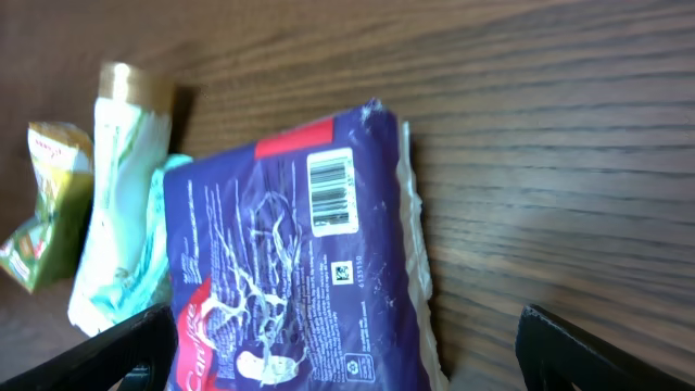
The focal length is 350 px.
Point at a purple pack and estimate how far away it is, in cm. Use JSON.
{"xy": [300, 267], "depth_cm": 13.7}
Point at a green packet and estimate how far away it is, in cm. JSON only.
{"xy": [41, 249], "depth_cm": 27.7}
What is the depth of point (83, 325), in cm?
27.9
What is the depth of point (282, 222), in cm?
14.3
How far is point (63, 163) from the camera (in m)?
0.267
